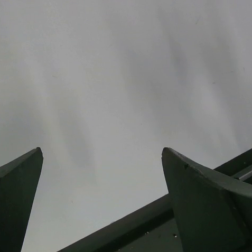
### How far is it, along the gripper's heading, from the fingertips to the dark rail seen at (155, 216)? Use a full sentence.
The dark rail seen at (155, 216) lies ahead of the gripper tips, along the gripper axis, by 1.1 inches.

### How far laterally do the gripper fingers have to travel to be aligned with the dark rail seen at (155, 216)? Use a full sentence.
Centering the tool tip on the dark rail seen at (155, 216) calls for a sideways translation of 3.6 inches to the right.

